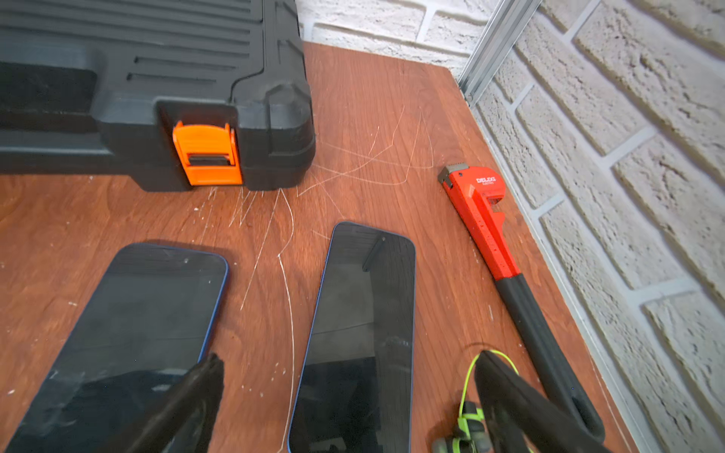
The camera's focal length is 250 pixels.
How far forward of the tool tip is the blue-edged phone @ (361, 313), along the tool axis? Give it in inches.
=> 2.7
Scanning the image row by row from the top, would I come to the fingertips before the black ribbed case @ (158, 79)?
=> no
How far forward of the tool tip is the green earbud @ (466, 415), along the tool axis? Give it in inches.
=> 1.2
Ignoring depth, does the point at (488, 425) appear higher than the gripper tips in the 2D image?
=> no
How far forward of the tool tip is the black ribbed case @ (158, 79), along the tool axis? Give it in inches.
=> 4.1
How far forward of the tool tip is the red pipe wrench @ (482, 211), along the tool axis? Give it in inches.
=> 6.5
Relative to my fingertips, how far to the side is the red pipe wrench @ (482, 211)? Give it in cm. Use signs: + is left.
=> -12.7
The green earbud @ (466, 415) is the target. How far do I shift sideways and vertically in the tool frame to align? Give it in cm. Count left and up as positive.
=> (-7.3, -8.6)
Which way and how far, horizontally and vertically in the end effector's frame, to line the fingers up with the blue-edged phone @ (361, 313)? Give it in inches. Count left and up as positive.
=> (-0.3, -1.7)
